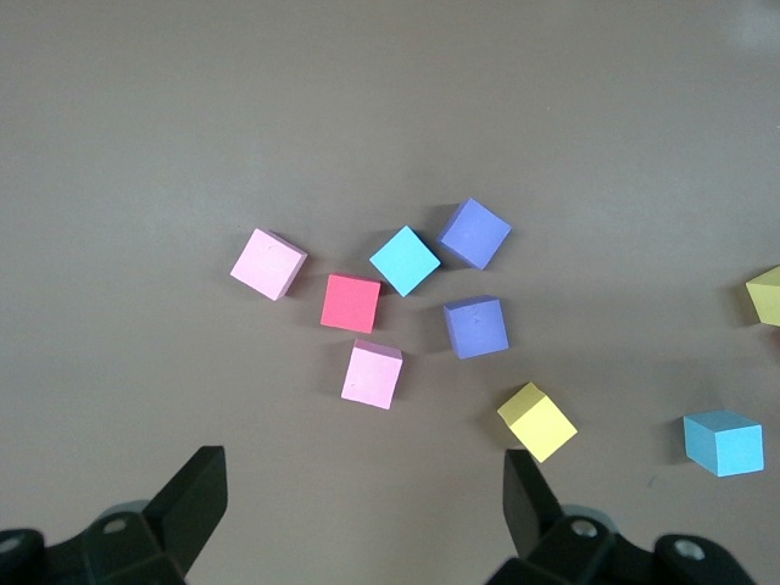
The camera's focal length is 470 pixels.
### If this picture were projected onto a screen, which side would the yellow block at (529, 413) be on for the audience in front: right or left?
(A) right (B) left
(A) right

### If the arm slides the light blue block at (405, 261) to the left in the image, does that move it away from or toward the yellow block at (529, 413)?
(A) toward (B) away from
(B) away from

